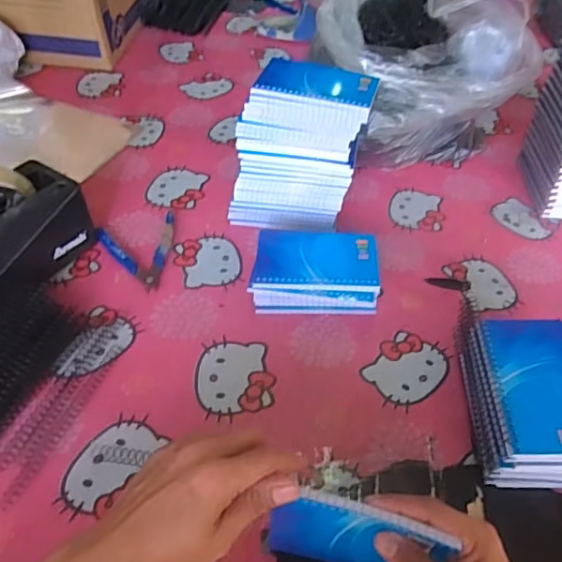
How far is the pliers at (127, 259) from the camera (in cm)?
60.8
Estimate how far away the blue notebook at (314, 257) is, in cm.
58.2
